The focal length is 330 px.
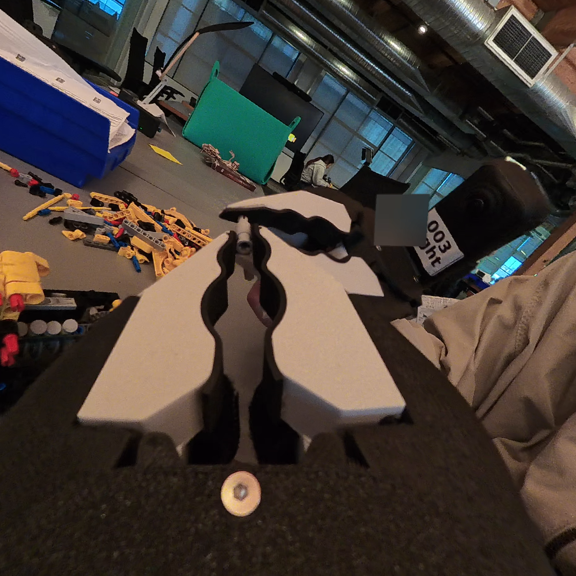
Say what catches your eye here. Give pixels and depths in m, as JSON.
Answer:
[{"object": "blue bin", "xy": [3, 106], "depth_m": 0.328}, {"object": "small grey pin", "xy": [243, 241], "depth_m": 0.130}, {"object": "beige sleeve", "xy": [538, 359], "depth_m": 0.401}]

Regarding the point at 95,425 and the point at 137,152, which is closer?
the point at 95,425

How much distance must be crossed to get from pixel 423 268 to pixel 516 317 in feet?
0.816

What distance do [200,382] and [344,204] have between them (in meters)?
0.187

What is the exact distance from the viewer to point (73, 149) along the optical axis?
368 mm

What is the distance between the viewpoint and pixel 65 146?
0.365 m

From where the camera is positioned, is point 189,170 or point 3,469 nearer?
point 3,469

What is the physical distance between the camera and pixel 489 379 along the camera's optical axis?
0.436 metres

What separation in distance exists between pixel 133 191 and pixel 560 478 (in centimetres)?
60.7

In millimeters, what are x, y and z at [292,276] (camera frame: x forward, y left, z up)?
(104, 0, 4)

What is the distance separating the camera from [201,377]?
0.235 feet

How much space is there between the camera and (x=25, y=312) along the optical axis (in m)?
0.164

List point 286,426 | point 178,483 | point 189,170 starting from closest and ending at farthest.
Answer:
point 178,483
point 286,426
point 189,170

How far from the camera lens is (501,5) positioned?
11.662ft

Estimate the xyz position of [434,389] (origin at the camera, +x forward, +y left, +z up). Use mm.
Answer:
(76, -29, -20)

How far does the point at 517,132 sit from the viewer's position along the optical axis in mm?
5081

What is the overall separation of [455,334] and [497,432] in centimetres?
11.3

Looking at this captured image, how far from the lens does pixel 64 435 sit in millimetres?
58
